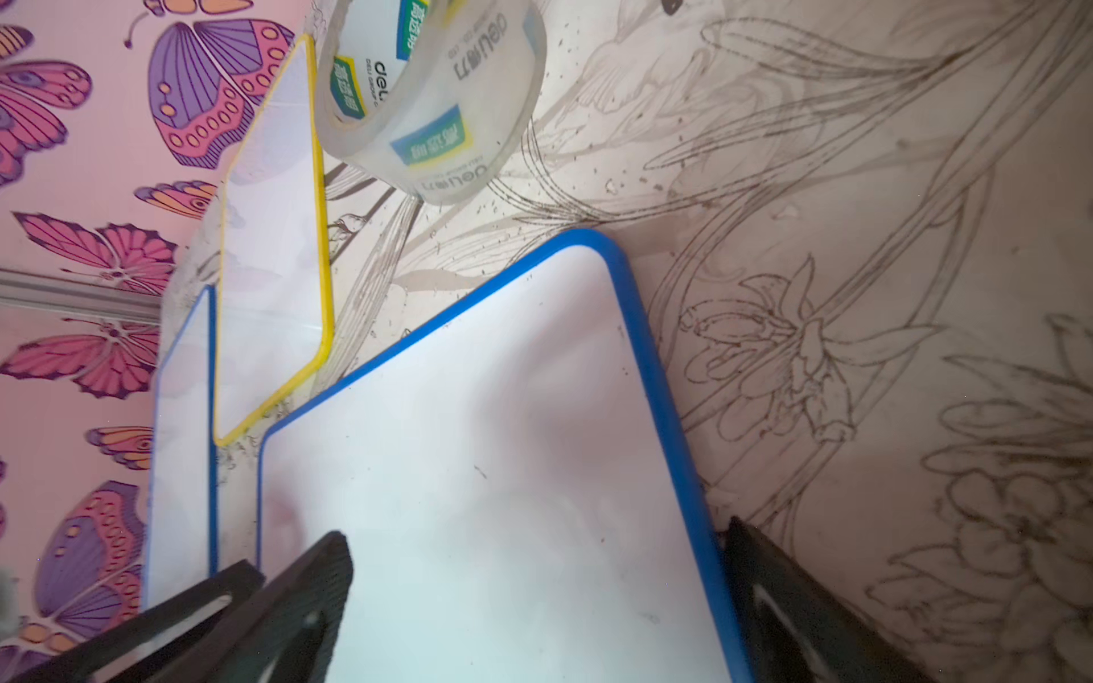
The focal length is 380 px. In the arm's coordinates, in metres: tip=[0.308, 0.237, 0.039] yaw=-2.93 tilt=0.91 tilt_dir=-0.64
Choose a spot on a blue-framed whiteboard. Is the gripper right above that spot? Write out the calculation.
Blue-framed whiteboard: at (491, 459)
Going straight down, the gripper lands at: (606, 524)
Gap right in the image ≈ -0.050 m
Gap up in the image ≈ 0.015 m
Image right, in the arm's axes = (cos(yaw), sin(yaw)) = (cos(-2.93), sin(-2.93)) = (-0.978, -0.210)
Image up, in the arm's axes = (-sin(yaw), cos(yaw)) = (0.210, -0.978)
Move = gap right · image right + gap up · image up = -0.050 · (-0.978, -0.210) + 0.015 · (0.210, -0.978) = (0.052, -0.004) m
New position = tip + move = (0.308, 0.237) + (0.052, -0.004) = (0.360, 0.233) m
Distance to move = √(0.052² + (-0.004)²) = 0.052 m
Lined up (within 0.02 m)? 0.052 ≥ 0.02, so no
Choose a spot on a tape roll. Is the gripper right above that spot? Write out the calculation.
Tape roll: at (427, 86)
Going straight down, the gripper lands at: (606, 524)
Gap right in the image ≈ -0.043 m
Gap up in the image ≈ 0.138 m
Image right, in the arm's axes = (cos(yaw), sin(yaw)) = (cos(-2.93), sin(-2.93)) = (-0.978, -0.210)
Image up, in the arm's axes = (-sin(yaw), cos(yaw)) = (0.210, -0.978)
Move = gap right · image right + gap up · image up = -0.043 · (-0.978, -0.210) + 0.138 · (0.210, -0.978) = (0.071, -0.126) m
New position = tip + move = (0.308, 0.237) + (0.071, -0.126) = (0.379, 0.111) m
Distance to move = √(0.071² + (-0.126)²) = 0.145 m
Lined up (within 0.02 m)? 0.145 ≥ 0.02, so no
